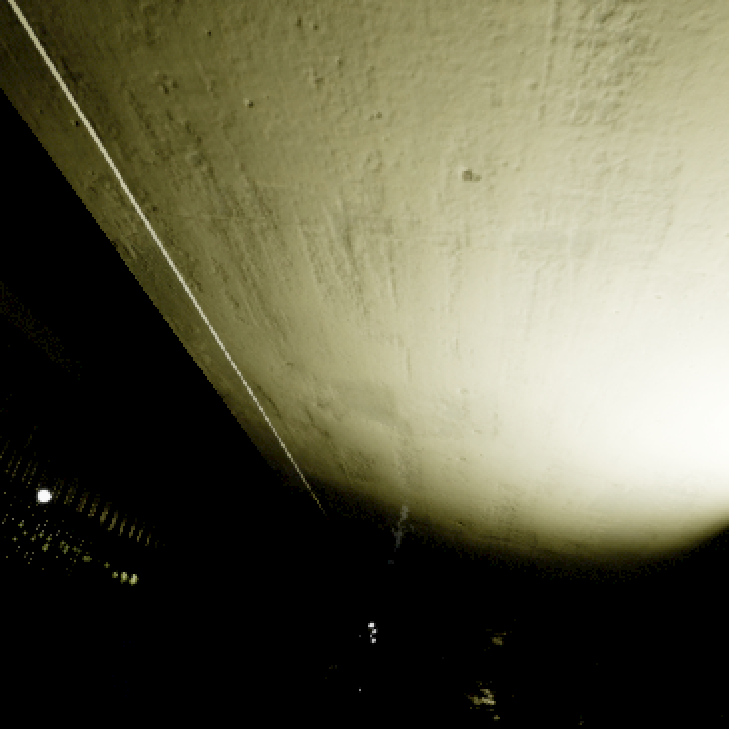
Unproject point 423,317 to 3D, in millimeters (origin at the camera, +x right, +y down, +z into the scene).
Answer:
(285, -201, 3075)

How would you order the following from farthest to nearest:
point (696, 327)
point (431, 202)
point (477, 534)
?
point (477, 534) > point (696, 327) > point (431, 202)

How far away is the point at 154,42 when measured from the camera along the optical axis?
2.22 m

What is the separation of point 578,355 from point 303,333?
1.42 m

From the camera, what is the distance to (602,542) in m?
5.16

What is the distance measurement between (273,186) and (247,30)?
0.60 m

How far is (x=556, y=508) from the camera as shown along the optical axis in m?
4.75

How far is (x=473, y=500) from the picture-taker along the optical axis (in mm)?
5053

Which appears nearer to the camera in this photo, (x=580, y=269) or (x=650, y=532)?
(x=580, y=269)

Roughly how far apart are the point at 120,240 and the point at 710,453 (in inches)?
128

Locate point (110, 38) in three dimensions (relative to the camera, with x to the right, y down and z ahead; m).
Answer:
(-0.79, -0.99, 2.25)

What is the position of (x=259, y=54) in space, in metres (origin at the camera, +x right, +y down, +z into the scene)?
(-0.31, -0.92, 2.14)

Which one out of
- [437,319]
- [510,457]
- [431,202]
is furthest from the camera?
[510,457]

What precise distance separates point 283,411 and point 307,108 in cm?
249

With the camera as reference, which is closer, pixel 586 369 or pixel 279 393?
pixel 586 369

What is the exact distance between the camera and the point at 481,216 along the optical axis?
2441 mm

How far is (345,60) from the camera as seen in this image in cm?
208

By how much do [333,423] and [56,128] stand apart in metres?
2.37

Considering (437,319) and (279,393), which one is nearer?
(437,319)

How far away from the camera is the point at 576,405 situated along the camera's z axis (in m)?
3.38

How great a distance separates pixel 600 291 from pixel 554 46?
1027mm

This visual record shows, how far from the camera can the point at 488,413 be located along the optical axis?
3711 mm

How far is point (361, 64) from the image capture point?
2071 mm
